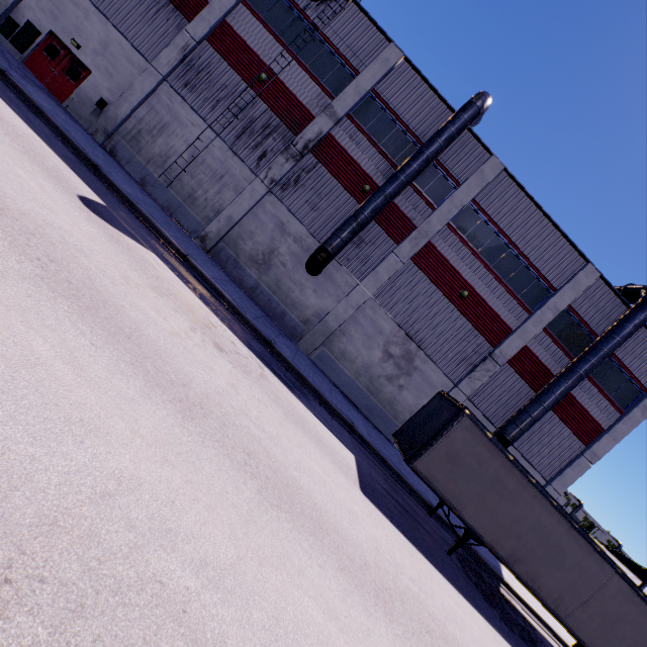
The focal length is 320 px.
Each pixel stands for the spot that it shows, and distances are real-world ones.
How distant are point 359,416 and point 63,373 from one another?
14378mm

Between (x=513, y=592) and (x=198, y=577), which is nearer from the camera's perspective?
(x=198, y=577)

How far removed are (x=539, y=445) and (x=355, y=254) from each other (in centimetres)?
1537

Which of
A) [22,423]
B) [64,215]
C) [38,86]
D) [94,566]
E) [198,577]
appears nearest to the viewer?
[94,566]

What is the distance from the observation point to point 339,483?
27.9 ft

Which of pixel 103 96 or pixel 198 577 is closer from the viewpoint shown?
pixel 198 577

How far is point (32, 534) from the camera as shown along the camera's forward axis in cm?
262

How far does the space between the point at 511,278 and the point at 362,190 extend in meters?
9.71

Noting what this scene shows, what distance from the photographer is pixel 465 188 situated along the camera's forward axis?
17.6 m

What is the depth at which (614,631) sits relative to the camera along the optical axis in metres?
11.2

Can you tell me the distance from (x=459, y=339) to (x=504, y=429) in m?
5.20

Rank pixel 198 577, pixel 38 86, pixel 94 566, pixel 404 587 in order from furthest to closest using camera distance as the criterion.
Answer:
1. pixel 38 86
2. pixel 404 587
3. pixel 198 577
4. pixel 94 566

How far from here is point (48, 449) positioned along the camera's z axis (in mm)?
3225

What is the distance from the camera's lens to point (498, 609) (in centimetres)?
1129

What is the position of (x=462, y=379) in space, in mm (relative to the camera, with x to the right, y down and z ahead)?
(7882, 3181, 18344)

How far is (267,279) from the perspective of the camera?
18078 millimetres

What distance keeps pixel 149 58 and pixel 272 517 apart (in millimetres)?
22713

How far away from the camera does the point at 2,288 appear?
14.3 ft

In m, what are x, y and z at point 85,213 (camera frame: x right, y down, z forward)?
(-6.50, -2.99, 8.83)

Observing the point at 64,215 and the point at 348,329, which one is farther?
the point at 348,329

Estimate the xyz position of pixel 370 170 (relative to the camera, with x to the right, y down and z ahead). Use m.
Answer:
(2.57, -8.39, 17.72)

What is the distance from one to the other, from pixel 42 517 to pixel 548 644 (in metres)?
19.0

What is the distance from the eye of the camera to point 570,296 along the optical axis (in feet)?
59.1
